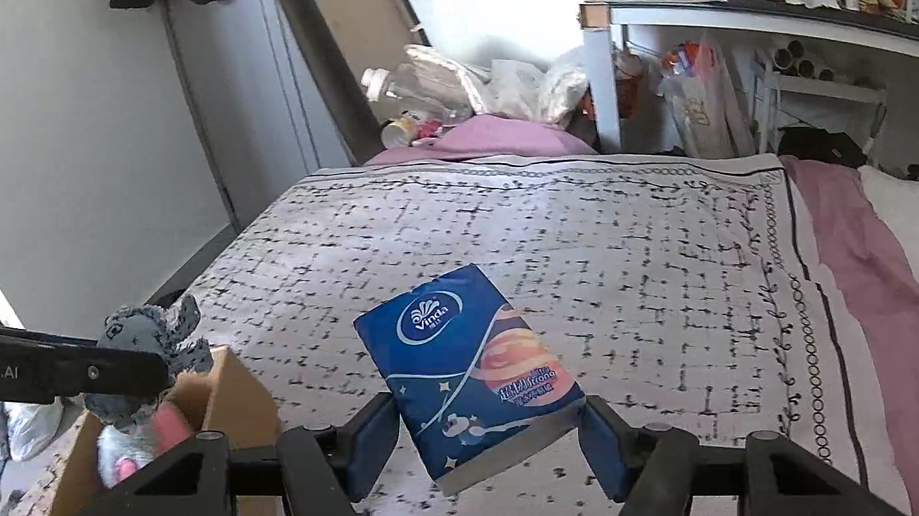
Trimming one side off the image so that the part of the cardboard box at pixel <224, 399> is cut out, which side goes, the right or left? Format: JSON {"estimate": "left"}
Which border of the frame, right or left, lies nearest the cardboard box at pixel <224, 399>? Format: JSON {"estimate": "left"}
